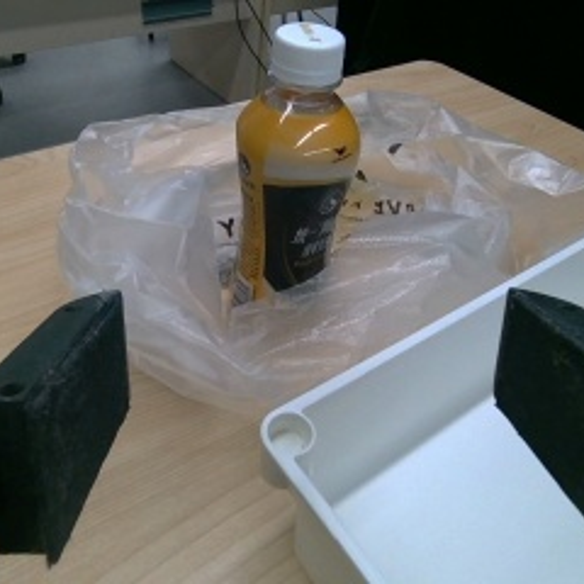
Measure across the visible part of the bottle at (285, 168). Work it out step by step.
Real size: about 5.2 cm
Endpoints: (239, 164), (353, 176)
Size in pixels = sqrt((353 - 239)^2 + (176 - 164)^2) = 115 px
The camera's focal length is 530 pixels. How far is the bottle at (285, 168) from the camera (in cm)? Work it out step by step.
Depth = focal length * real size / size in pixels = 530 * 5.2 / 115 = 24.0 cm
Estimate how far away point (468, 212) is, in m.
0.358
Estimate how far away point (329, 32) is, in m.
0.219
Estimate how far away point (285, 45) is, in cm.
20.9
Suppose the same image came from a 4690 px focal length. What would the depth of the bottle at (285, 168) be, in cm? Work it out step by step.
Depth = focal length * real size / size in pixels = 4690 * 5.2 / 115 = 212.1 cm
